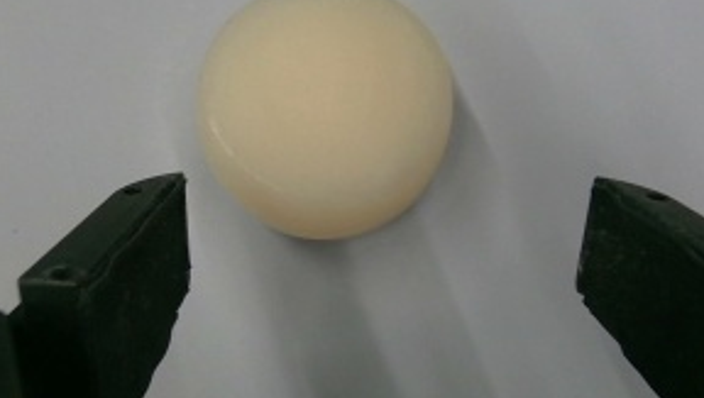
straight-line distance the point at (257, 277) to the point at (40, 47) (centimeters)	10.9
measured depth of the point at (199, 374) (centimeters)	14.5
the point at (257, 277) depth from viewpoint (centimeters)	15.1
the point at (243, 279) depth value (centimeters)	15.1
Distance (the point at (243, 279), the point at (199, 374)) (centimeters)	2.8
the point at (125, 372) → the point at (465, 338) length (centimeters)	9.7
